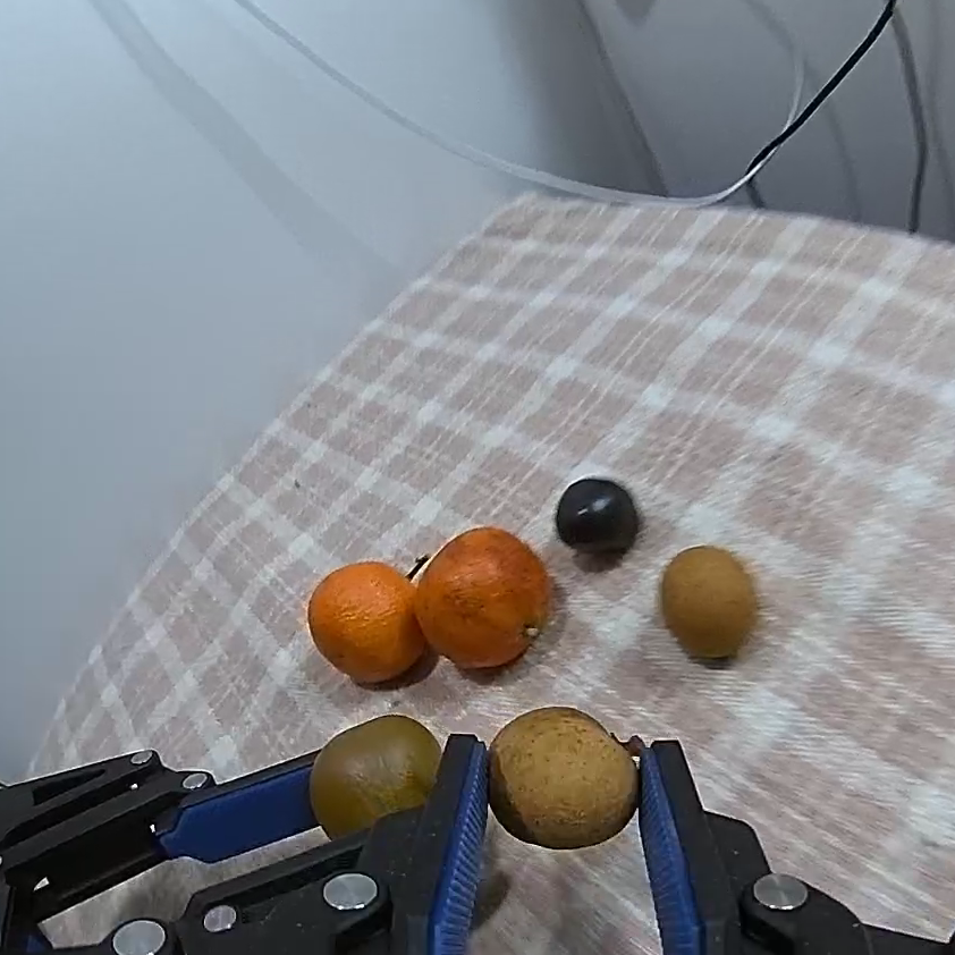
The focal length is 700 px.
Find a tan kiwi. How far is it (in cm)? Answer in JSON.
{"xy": [563, 792], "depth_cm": 11.0}
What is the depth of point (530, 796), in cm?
11.1
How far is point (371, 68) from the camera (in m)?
0.306
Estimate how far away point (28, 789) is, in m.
0.150
